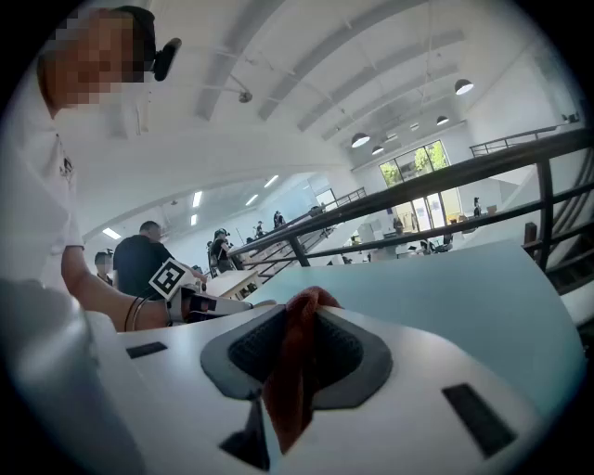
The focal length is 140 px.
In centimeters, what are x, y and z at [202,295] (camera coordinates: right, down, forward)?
(-16.1, 9.8, 20.2)

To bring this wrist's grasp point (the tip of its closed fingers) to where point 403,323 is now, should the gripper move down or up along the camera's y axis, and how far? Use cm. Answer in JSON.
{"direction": "down", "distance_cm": 15.6}

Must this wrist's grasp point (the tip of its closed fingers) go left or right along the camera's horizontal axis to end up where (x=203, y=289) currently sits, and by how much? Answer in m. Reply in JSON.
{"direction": "left", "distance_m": 0.192}

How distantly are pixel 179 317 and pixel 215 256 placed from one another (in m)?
2.759

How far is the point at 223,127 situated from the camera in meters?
2.326

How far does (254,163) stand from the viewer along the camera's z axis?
2769 mm

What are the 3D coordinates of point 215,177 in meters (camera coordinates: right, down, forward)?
(-1.438, -1.053, 2.151)

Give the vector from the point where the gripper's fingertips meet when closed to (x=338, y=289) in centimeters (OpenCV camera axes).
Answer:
(16.9, 15.7, 42.6)

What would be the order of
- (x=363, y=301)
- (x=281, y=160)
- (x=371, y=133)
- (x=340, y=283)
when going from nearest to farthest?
(x=363, y=301) < (x=340, y=283) < (x=281, y=160) < (x=371, y=133)

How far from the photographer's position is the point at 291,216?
6.342 meters

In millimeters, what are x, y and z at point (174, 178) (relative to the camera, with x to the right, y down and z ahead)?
(-1910, -919, 1676)

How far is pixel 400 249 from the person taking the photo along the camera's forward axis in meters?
5.645

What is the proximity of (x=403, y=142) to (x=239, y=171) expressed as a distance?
685.1 centimetres

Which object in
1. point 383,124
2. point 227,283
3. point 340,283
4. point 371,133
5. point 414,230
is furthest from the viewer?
point 414,230

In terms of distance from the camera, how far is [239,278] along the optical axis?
1.446 metres

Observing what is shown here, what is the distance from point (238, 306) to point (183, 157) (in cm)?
280.3

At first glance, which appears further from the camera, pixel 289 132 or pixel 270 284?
pixel 289 132

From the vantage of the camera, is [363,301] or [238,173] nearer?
[363,301]

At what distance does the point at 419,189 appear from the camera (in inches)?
16.54

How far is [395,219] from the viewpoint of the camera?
262.18 inches

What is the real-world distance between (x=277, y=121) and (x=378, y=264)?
4506 millimetres

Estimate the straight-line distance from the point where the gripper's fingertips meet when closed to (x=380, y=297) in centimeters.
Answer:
40.8

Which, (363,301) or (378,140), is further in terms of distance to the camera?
(378,140)

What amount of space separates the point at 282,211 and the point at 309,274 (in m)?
5.907

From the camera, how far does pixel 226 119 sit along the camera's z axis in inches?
92.60

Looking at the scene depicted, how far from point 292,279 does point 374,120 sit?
22.558 ft

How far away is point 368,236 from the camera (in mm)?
7429
